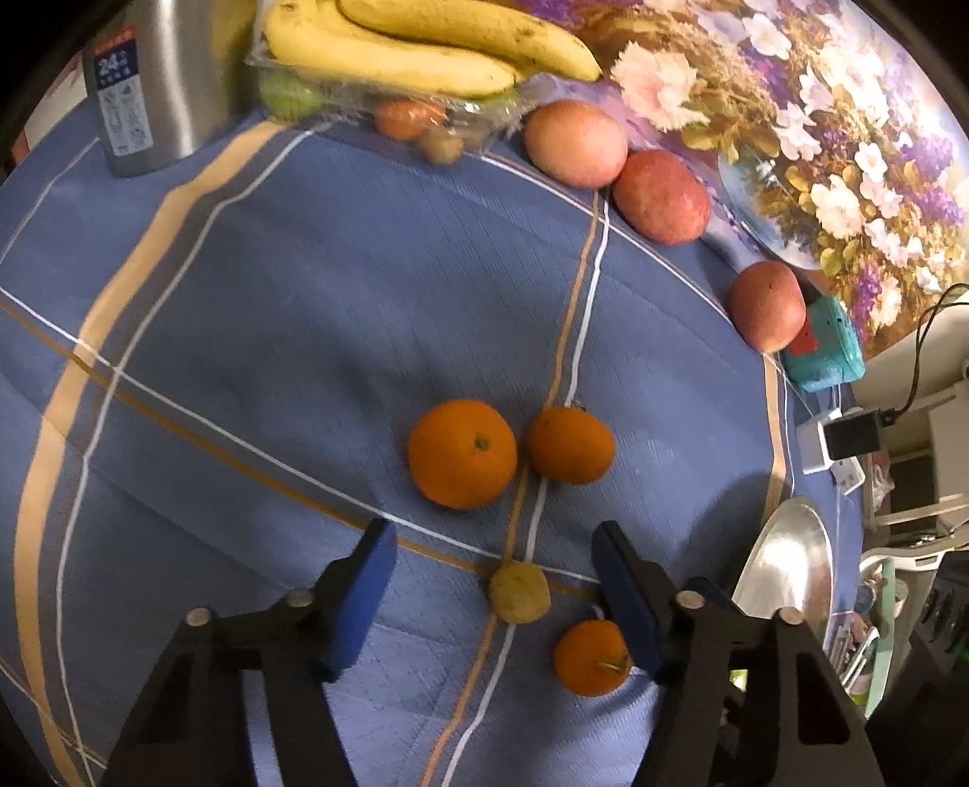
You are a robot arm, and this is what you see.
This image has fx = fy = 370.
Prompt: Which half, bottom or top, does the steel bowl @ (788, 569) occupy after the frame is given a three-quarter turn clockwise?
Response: Top

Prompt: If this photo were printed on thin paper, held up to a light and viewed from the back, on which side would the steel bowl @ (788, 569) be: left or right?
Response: Left

